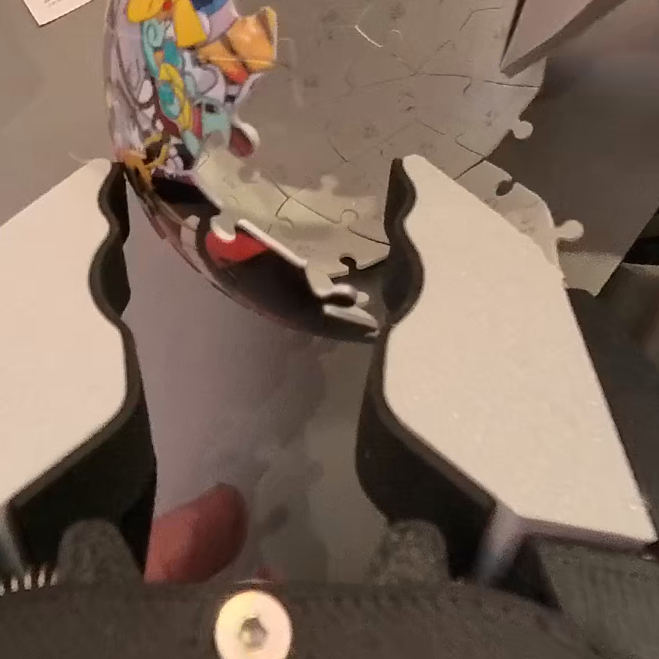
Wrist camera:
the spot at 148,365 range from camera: 19.0 centimetres
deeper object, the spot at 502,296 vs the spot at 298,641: the spot at 502,296
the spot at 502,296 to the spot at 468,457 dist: 2.9 centimetres
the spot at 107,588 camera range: 5.5 centimetres
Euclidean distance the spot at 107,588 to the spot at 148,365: 14.1 centimetres
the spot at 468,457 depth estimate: 7.3 centimetres
